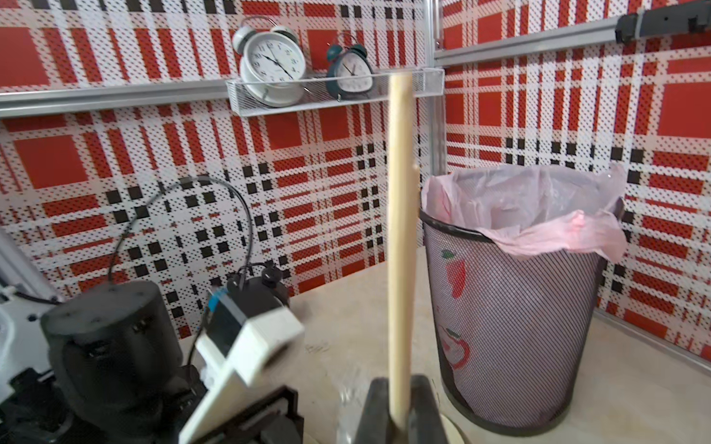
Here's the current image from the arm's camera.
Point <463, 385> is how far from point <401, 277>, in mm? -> 410mm
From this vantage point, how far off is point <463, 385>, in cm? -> 40.9cm
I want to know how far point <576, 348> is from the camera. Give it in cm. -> 35.1cm
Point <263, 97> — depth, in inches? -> 23.6in
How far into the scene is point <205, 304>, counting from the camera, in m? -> 0.736m
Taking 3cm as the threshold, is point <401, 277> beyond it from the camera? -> yes
